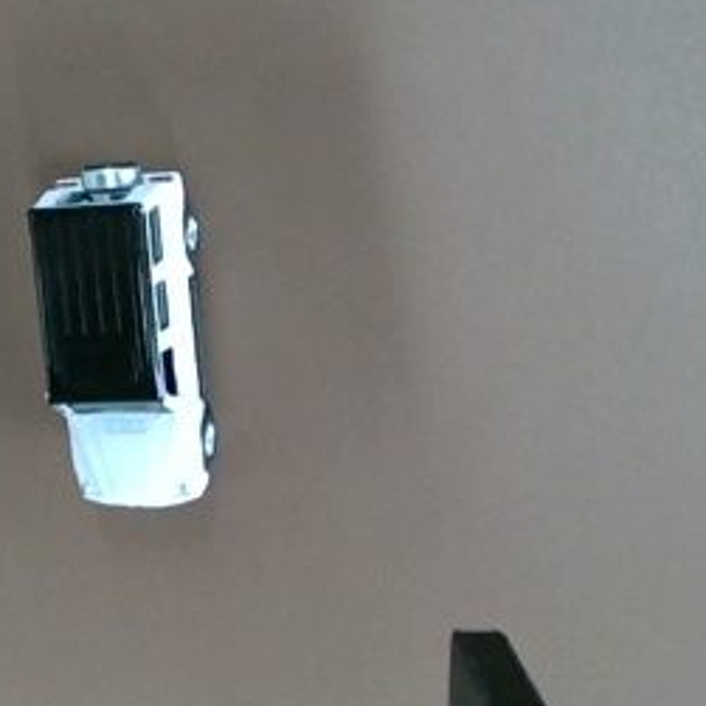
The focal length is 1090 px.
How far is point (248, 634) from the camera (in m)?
0.43
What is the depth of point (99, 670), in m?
0.45
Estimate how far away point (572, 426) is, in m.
0.39
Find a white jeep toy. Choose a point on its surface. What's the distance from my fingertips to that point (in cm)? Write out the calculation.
Where the fingertips would meet: at (131, 652), depth ~ 16.4 cm
White jeep toy: at (113, 229), depth ~ 36.7 cm
Ahead = object depth - fingertip depth = 36.7 - 16.4 = 20.3 cm
Right of the fingertips ~ -1.9 cm
Down from the fingertips ~ -6.6 cm
Straight-line distance = sqrt(ahead**2 + right**2 + down**2) = sqrt(20.3**2 + (-1.9)**2 + (-6.6)**2) = 21.4 cm
